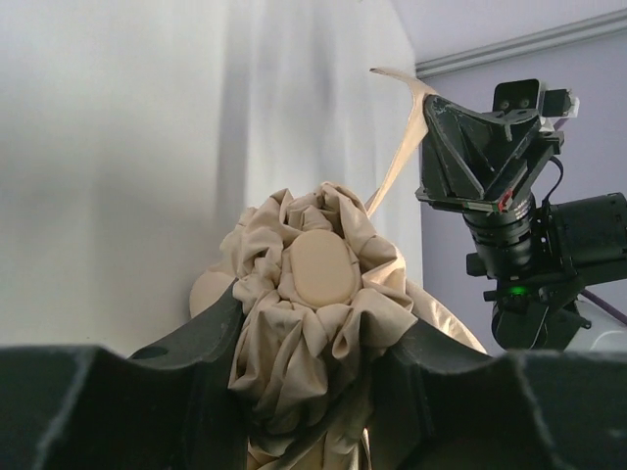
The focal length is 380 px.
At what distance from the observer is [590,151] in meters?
0.712

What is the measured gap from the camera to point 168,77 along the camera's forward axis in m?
0.211

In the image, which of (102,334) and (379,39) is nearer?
(102,334)

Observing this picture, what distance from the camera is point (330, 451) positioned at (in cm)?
9.8

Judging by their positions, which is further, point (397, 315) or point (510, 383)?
point (397, 315)

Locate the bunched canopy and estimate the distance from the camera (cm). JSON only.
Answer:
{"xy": [313, 313], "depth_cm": 9.4}

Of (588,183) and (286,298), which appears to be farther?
(588,183)

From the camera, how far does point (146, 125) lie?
197 mm

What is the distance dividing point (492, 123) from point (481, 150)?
0.021 m

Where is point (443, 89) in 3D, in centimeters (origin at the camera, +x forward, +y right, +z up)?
(85.3, 28.6, 31.5)

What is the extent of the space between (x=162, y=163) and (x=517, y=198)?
24.6cm

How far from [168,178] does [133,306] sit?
0.231 ft

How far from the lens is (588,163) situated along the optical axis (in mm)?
711

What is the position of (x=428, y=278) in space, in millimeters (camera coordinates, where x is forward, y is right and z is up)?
(818, 243, -103)

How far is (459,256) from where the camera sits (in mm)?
795

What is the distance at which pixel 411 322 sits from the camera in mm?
90

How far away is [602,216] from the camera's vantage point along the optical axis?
313 millimetres

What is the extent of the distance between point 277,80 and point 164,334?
0.216 meters
